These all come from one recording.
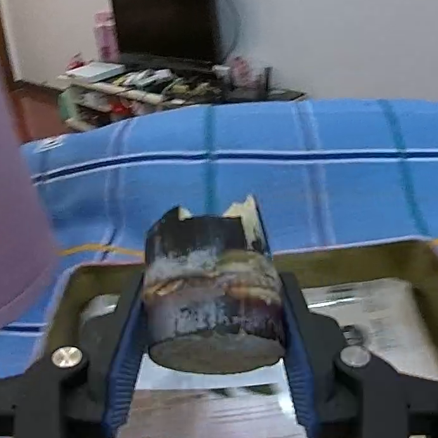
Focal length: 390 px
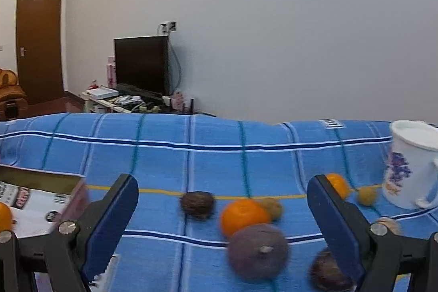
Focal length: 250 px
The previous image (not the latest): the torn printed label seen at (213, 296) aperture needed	37 mm.
